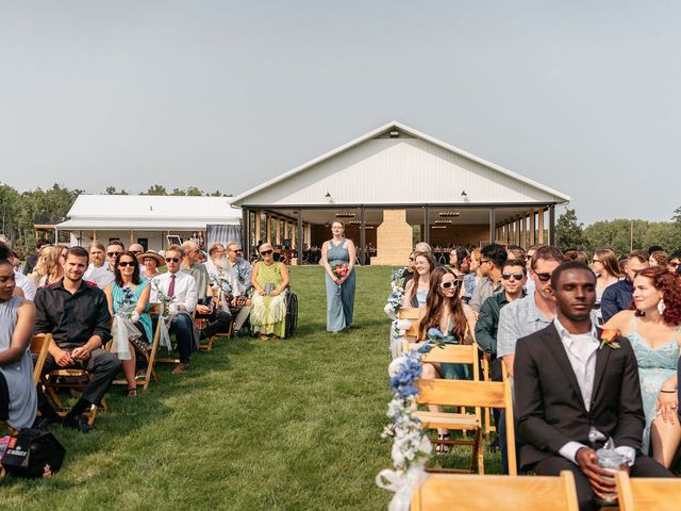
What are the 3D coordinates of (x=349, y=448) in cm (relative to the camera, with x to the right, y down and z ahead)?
(8, 176, 544)

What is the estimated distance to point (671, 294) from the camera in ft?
15.6

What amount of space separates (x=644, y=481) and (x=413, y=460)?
909mm

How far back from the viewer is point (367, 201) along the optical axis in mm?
31359

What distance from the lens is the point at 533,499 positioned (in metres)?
2.37

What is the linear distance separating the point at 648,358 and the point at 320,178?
89.6 ft

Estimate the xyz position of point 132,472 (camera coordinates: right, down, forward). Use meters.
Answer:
(-1.69, 1.76, 4.86)

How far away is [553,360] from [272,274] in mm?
8188

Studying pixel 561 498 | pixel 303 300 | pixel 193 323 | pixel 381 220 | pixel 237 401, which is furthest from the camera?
pixel 381 220

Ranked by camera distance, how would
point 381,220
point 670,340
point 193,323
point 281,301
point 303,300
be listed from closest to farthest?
point 670,340, point 193,323, point 281,301, point 303,300, point 381,220

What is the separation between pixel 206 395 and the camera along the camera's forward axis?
283 inches

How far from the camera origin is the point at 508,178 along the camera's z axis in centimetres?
3045

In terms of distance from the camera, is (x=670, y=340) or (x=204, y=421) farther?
(x=204, y=421)

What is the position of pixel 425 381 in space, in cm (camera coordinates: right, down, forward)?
(60, 89, 421)

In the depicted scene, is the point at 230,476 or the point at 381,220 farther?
the point at 381,220

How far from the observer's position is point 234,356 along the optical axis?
31.1 ft

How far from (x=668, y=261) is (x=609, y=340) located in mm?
6262

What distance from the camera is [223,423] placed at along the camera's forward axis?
6152 mm

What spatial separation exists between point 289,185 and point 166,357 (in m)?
22.8

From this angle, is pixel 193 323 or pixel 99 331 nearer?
pixel 99 331

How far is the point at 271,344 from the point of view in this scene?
1047cm

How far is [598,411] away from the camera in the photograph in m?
3.32

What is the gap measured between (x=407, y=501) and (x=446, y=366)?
361 centimetres
